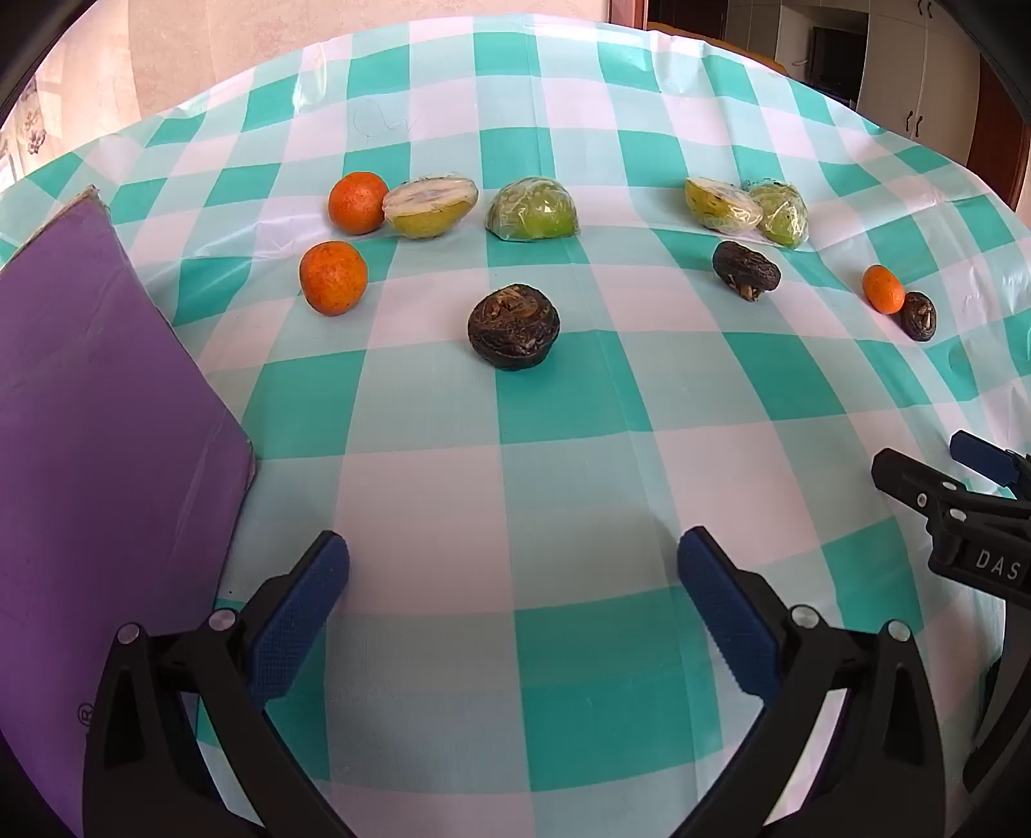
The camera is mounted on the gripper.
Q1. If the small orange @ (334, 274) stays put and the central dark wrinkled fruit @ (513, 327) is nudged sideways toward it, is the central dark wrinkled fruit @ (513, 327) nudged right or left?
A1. left

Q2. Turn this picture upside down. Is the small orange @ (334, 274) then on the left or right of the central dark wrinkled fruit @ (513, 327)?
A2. right

